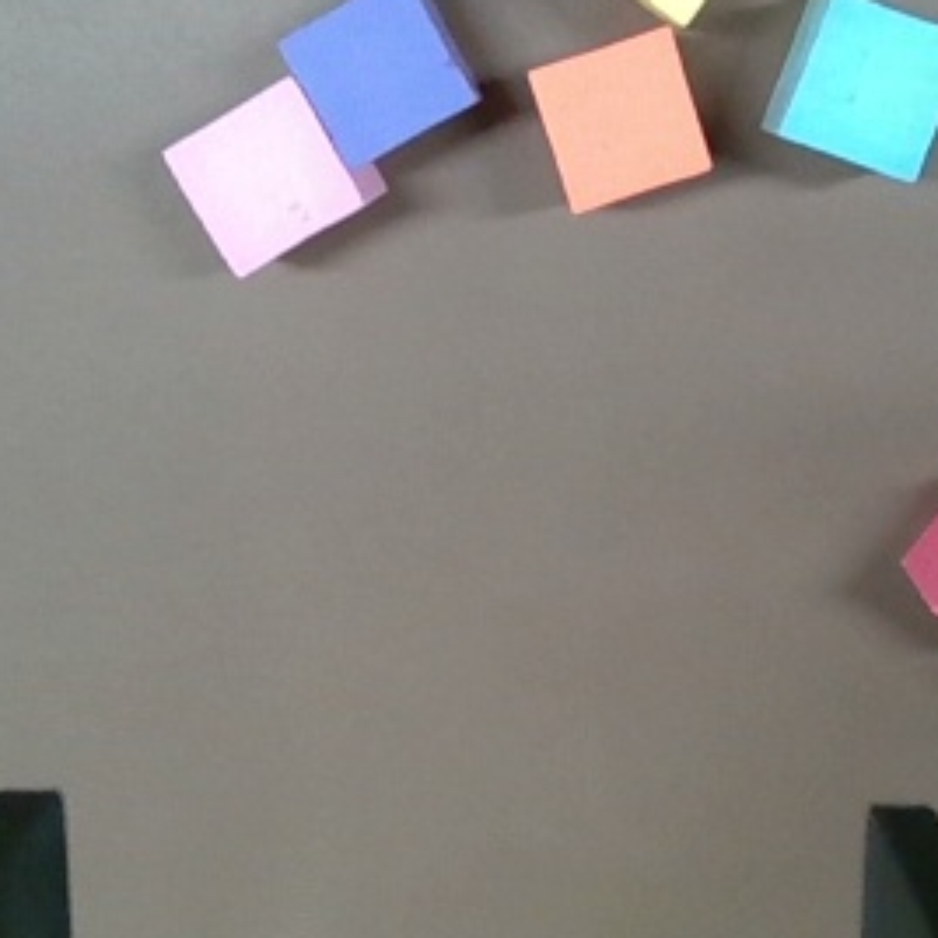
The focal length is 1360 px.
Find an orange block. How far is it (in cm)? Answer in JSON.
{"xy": [617, 103], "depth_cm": 53.9}
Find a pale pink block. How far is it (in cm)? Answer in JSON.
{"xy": [267, 180], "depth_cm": 55.2}
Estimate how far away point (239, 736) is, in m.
0.670
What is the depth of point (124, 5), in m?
0.596
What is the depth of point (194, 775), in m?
0.676
